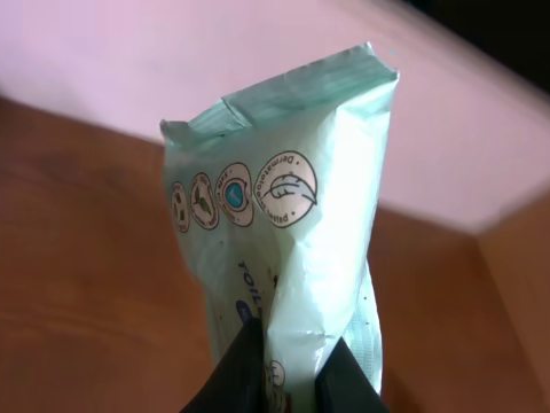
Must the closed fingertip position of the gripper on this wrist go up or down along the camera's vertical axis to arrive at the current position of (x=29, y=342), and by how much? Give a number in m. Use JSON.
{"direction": "down", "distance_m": 0.121}

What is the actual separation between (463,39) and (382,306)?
50.9 cm

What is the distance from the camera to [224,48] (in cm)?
53.6

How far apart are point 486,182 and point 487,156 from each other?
0.110 meters

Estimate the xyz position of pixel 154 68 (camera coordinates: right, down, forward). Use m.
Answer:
(-0.178, -0.203, 0.549)

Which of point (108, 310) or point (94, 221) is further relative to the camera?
point (94, 221)

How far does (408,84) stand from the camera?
24.37 inches

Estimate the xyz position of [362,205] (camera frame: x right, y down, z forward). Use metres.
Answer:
(0.019, 0.000, 0.080)

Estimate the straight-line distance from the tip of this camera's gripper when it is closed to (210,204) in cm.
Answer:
4.0

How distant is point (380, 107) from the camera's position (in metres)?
0.077

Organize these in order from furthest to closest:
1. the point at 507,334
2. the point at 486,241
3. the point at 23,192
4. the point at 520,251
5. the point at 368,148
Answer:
1. the point at 486,241
2. the point at 520,251
3. the point at 507,334
4. the point at 23,192
5. the point at 368,148

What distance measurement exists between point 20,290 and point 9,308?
0.022 meters

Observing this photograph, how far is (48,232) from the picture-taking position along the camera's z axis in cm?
49.9

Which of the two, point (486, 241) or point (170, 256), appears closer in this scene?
point (170, 256)

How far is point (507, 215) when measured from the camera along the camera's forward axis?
1012 millimetres

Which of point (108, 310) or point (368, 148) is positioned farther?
point (108, 310)

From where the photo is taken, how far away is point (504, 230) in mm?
1010

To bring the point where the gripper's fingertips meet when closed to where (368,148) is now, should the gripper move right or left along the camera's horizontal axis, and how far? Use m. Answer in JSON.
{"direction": "right", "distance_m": 0.019}

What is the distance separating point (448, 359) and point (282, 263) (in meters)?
0.812

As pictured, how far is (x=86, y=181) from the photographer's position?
56.5cm

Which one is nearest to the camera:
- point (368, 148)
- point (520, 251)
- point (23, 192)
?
point (368, 148)

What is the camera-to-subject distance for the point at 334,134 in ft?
0.246

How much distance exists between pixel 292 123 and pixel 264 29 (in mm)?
493

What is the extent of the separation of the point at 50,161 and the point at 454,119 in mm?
696

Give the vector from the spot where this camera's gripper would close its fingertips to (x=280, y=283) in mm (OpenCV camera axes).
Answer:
(0, -18, -18)

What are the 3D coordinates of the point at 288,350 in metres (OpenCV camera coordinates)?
(0.003, 0.028, 0.073)

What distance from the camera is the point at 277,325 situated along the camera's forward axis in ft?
0.242
